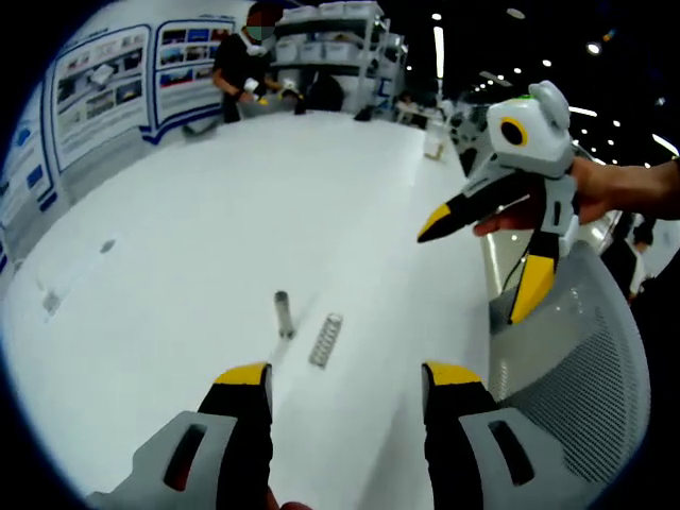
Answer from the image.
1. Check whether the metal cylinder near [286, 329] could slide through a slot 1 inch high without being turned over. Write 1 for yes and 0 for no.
0
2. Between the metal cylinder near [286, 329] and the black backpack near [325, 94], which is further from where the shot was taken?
It would be the black backpack.
